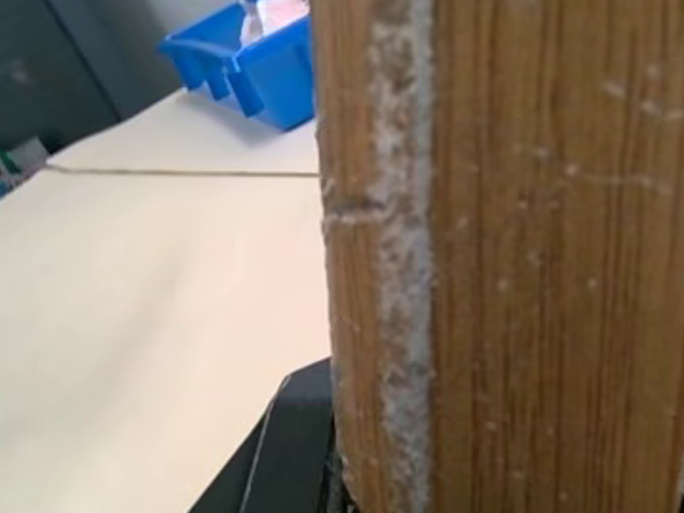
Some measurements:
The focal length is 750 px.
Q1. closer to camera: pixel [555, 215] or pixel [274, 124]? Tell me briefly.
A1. Between pixel [555, 215] and pixel [274, 124], the one closer to the camera is pixel [555, 215].

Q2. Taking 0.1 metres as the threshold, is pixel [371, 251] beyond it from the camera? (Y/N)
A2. N.

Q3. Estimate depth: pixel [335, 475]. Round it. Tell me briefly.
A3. Measured from the camera, pixel [335, 475] is 0.07 metres away.

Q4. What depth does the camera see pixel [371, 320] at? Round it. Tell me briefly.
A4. Seen from the camera, pixel [371, 320] lies at a depth of 0.06 metres.

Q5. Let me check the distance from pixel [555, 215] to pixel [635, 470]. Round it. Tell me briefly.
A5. Pixel [635, 470] lies at a distance from pixel [555, 215] of about 0.02 metres.

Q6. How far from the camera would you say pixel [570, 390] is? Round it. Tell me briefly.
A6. Relative to the camera, pixel [570, 390] sits at a depth of 0.05 metres.

